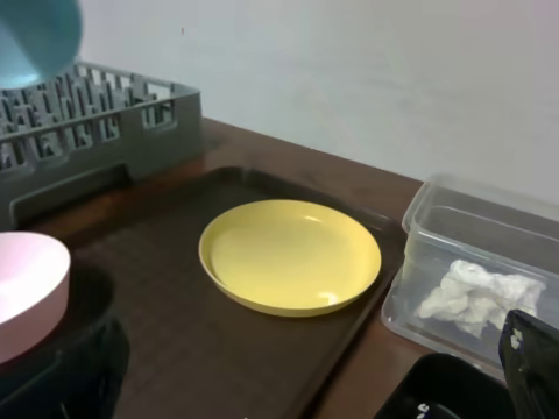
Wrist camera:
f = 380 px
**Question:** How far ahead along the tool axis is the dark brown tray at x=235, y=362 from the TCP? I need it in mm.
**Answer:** The dark brown tray at x=235, y=362 is 139 mm ahead.

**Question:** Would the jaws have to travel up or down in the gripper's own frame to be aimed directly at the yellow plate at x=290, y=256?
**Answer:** It's down in the gripper's frame.

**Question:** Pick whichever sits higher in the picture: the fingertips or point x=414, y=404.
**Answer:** The fingertips are higher in the picture.

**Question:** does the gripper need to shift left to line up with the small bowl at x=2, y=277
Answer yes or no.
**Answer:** Yes.

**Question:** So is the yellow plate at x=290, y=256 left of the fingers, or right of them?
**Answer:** I'm going with left.

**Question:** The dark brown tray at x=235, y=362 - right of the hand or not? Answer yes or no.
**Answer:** No.

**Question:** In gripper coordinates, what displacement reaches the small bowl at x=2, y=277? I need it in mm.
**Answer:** Go 259 mm left, 115 mm down and 191 mm forward.

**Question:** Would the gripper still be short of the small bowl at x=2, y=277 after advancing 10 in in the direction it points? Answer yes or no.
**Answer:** No.

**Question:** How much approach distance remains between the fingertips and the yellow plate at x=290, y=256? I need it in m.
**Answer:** The yellow plate at x=290, y=256: 0.27 m.

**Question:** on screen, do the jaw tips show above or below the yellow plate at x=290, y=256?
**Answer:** In the picture, the jaw tips are below the yellow plate at x=290, y=256.

